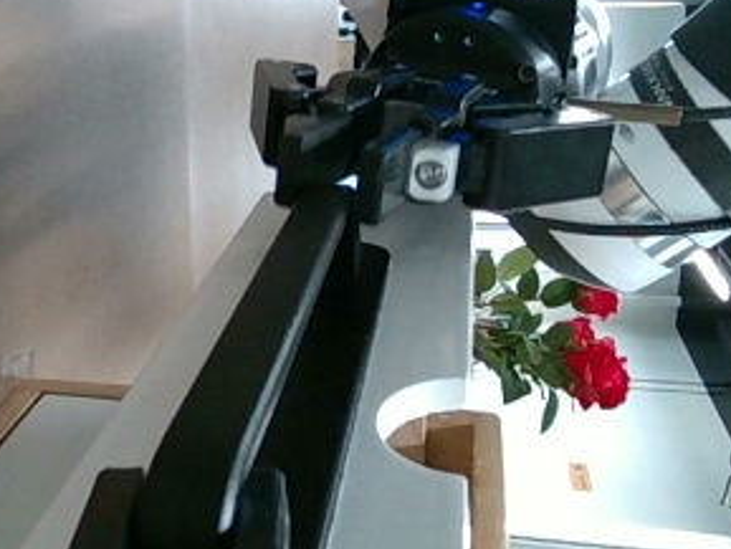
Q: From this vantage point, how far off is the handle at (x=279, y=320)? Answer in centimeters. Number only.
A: 19.4
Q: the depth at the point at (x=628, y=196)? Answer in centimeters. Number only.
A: 45.1
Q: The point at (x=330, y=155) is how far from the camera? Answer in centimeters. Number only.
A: 26.3
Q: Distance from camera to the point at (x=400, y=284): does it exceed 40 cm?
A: No.
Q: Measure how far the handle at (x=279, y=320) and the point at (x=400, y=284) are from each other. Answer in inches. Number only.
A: 3.2
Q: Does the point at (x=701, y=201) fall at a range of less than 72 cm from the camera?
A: Yes.
